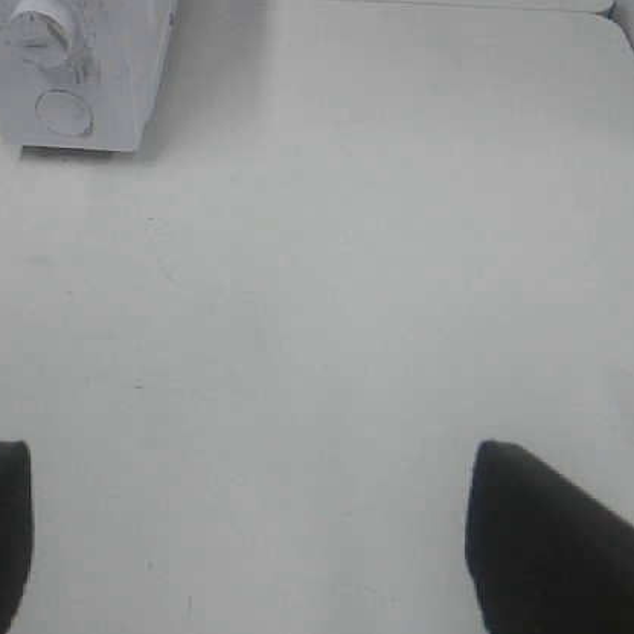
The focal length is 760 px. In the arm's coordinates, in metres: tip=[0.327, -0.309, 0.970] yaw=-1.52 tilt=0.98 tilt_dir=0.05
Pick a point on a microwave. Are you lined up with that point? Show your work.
Microwave: at (52, 46)
Where the gripper would land, going straight down: below the picture
Gap right in the picture ≈ -0.109 m
Gap up in the picture ≈ 0.328 m
Picture right, in the arm's axes = (cos(yaw), sin(yaw)) = (cos(-1.52), sin(-1.52)) = (0.051, -0.999)
Picture up, in the arm's axes = (-sin(yaw), cos(yaw)) = (0.999, 0.051)
Move = gap right · picture right + gap up · picture up = -0.109 · (0.051, -0.999) + 0.328 · (0.999, 0.051) = (0.322, 0.126) m
Target = tip + move = (0.327, -0.309) + (0.322, 0.126) = (0.649, -0.183) m
Distance to move = √(0.322² + 0.126²) = 0.346 m
Lined up (within 0.02 m)? 0.346 ≥ 0.02, so no
